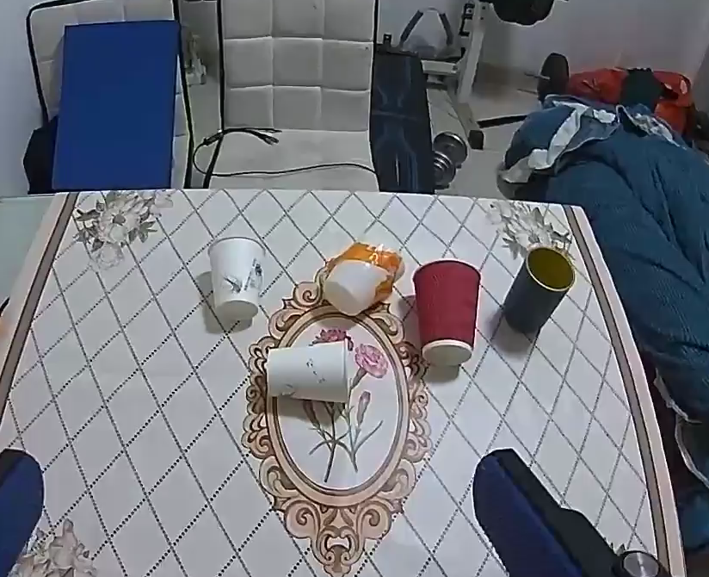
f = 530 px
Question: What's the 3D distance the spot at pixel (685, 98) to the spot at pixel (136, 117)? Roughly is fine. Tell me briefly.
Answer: About 8 ft apart.

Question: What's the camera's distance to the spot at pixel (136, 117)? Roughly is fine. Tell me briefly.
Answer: About 4 ft.

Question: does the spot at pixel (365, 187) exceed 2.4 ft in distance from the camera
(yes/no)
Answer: Yes.

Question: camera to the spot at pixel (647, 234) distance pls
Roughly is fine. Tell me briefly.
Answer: 5 ft, roughly.

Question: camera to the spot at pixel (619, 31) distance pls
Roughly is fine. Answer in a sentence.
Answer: Its depth is about 8 ft.

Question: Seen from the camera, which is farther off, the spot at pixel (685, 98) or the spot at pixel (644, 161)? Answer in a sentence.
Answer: I'd go with the spot at pixel (685, 98).

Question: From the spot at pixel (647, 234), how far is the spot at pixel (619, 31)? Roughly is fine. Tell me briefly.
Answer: Roughly 5 ft in a straight line.

